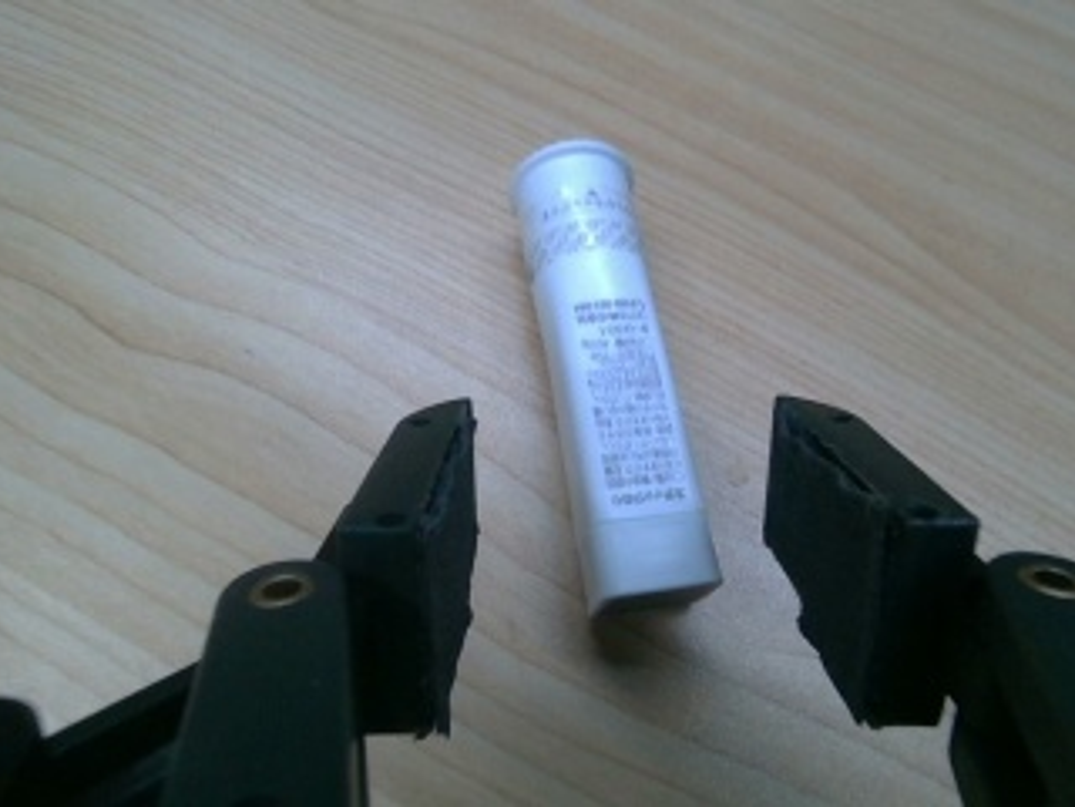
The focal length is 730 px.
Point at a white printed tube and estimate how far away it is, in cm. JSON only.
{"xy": [636, 502], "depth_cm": 11.7}
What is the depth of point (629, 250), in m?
0.138
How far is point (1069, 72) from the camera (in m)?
0.212
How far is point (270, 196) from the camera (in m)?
0.164
